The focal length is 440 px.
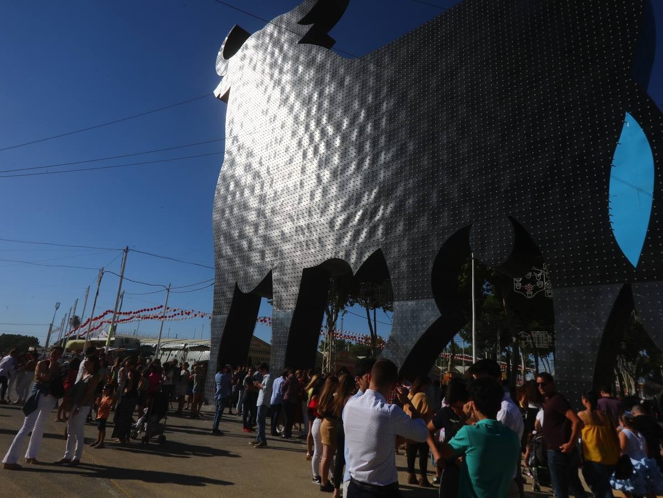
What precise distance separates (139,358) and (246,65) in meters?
12.3

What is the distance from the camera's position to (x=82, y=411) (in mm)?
6445

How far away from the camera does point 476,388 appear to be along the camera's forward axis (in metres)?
3.04

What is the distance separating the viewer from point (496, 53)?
10.3m

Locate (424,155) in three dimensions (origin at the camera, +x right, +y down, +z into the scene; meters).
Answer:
(2.33, -2.35, 11.16)

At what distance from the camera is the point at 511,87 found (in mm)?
9850

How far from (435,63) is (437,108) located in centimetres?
135

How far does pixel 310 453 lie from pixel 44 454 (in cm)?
424

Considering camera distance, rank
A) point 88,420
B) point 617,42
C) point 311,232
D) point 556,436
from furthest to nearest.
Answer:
1. point 311,232
2. point 88,420
3. point 617,42
4. point 556,436

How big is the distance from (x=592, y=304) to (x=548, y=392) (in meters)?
2.90

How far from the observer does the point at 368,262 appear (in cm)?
1195

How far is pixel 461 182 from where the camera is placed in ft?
33.5

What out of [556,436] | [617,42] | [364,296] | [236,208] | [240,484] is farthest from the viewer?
[364,296]

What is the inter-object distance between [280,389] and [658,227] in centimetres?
829

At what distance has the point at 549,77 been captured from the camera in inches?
365

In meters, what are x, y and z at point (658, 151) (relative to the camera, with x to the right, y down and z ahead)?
(5.47, -1.63, 7.53)

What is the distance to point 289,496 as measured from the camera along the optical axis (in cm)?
576

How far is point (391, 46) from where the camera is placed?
1294 cm

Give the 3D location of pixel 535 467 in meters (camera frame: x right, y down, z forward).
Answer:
(3.36, 3.59, 7.36)

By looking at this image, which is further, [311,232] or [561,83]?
[311,232]

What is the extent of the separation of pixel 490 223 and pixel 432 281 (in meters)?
1.79

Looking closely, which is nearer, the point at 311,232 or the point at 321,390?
the point at 321,390

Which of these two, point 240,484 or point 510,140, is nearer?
point 240,484
